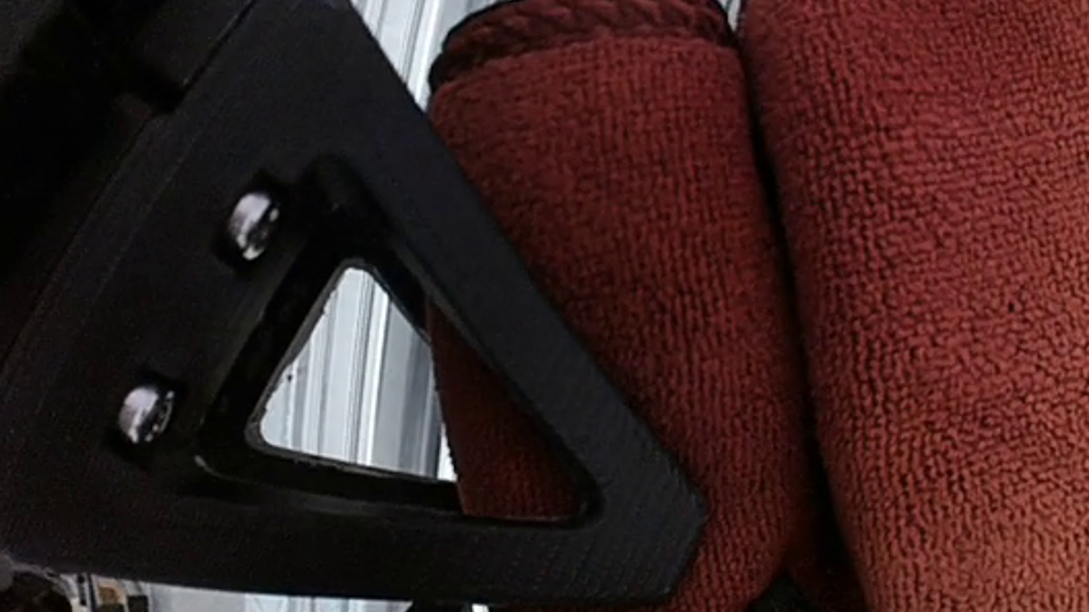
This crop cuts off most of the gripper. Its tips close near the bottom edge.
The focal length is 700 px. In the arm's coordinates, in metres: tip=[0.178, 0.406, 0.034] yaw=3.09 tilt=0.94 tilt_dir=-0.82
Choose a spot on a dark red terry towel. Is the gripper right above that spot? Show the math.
Dark red terry towel: pixel (1005, 102)
Where the gripper would land: (608, 605)
Offset right in the picture ≈ 0.056 m
Offset up in the picture ≈ 0.063 m
Picture right, in the arm's axes = (cos(yaw), sin(yaw)) = (cos(3.09), sin(3.09)) = (-0.999, 0.052)
Picture up, in the arm's axes = (-sin(yaw), cos(yaw)) = (-0.052, -0.999)
Move = offset right * picture right + offset up * picture up = 0.056 * (-0.999, 0.052) + 0.063 * (-0.052, -0.999) = (-0.059, -0.060) m
Target = tip + move = (0.178, 0.406) + (-0.059, -0.060) = (0.119, 0.346) m
Length of the move = sqrt((-0.059)^2 + (-0.060)^2) = 0.084 m
Lined up (within 0.02 m)? 0.084 >= 0.02, so no
